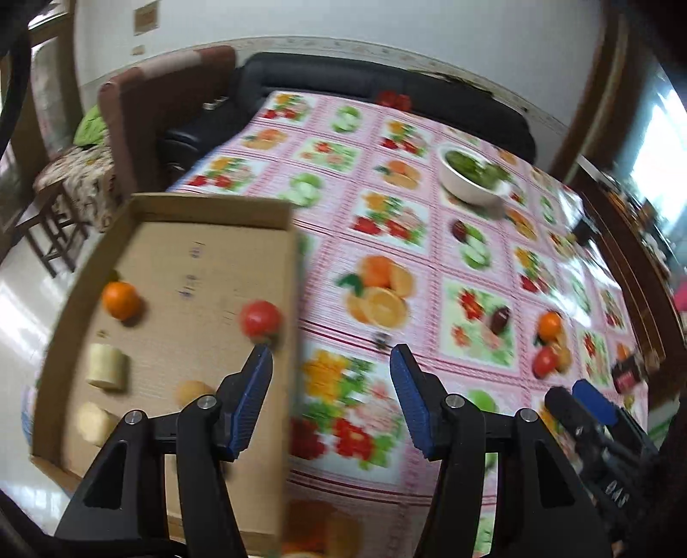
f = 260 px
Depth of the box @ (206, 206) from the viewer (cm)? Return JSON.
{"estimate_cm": 25.9}
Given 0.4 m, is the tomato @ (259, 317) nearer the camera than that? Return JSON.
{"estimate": true}
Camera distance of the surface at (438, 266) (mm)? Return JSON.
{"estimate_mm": 291}
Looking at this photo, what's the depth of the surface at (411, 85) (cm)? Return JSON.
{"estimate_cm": 109.0}
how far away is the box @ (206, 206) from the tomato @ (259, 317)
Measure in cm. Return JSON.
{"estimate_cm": 15.5}
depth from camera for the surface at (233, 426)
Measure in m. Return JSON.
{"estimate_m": 0.067}
